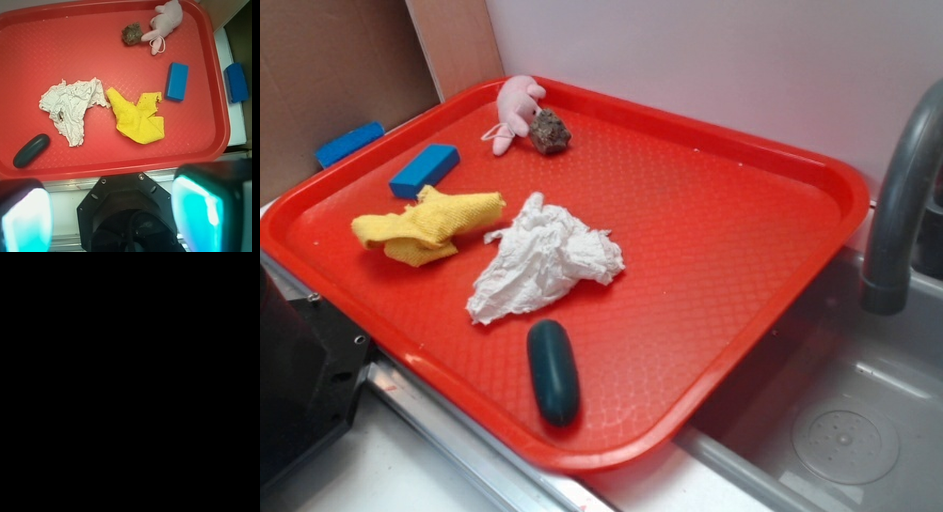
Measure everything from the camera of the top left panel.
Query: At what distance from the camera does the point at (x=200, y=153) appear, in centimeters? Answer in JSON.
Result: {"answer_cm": 30.3}
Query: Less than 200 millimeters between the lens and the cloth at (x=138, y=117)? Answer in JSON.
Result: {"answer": false}
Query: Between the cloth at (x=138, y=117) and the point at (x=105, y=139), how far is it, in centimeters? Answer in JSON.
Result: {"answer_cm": 7.0}
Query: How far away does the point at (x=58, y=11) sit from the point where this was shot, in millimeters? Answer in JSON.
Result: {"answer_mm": 290}
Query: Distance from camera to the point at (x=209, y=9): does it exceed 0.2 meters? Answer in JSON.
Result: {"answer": true}
